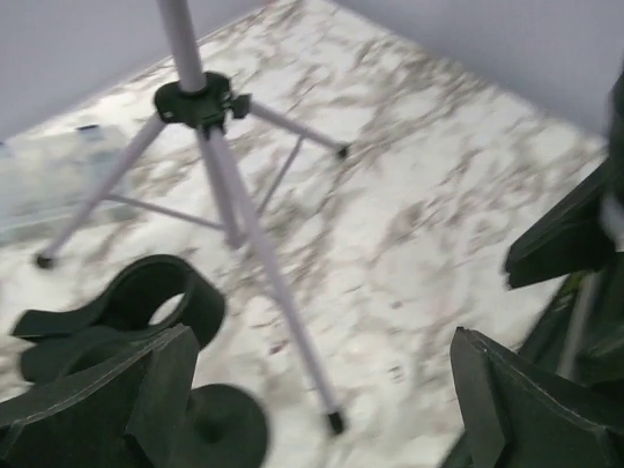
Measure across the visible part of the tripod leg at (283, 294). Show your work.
Actual span ≈ 29.3 cm
Edges: (210, 137), (344, 424)
Span in the image = √((344 - 210)² + (424 - 137)²) = 317 px
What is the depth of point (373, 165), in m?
0.655
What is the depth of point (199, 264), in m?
0.555
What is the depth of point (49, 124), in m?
0.665
